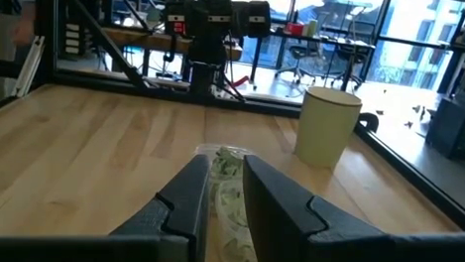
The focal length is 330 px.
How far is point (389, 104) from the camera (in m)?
4.07
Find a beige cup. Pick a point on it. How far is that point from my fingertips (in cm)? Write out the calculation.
Where the fingertips would meet: at (233, 172), depth ≈ 10.9 cm
Beige cup: at (330, 110), depth ≈ 50.9 cm
Ahead = object depth − fingertip depth = 50.9 − 10.9 = 40.0 cm
Right of the fingertips ≈ 19.2 cm
Down from the fingertips ≈ -2.9 cm
Total distance = √(ahead² + right² + down²) = √(40.0² + 19.2² + (-2.9)²) = 44.5 cm
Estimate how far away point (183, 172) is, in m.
0.09
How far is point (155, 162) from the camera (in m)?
0.48
